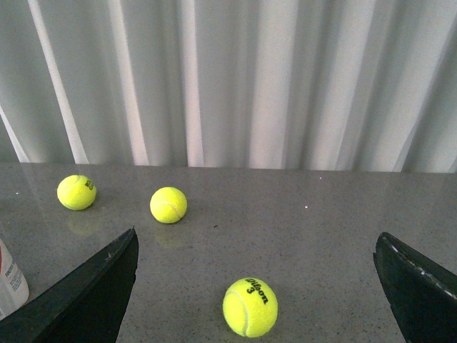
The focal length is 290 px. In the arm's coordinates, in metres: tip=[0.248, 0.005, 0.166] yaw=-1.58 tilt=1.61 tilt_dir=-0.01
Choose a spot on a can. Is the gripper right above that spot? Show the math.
Can: at (11, 282)
Where the gripper would land: below the image
Offset right in the image ≈ -0.286 m
Offset up in the image ≈ 0.169 m
Image right, in the arm's axes = (cos(yaw), sin(yaw)) = (cos(-1.58), sin(-1.58)) = (-0.009, -1.000)
Image up, in the arm's axes = (-sin(yaw), cos(yaw)) = (1.000, -0.009)
Move = offset right * image right + offset up * image up = -0.286 * (-0.009, -1.000) + 0.169 * (1.000, -0.009) = (0.172, 0.284) m
Target = tip + move = (0.248, 0.005) + (0.172, 0.284) = (0.420, 0.289) m
Length of the move = sqrt(0.172^2 + 0.284^2) = 0.332 m
Lined up (within 0.02 m)? 0.332 >= 0.02, so no
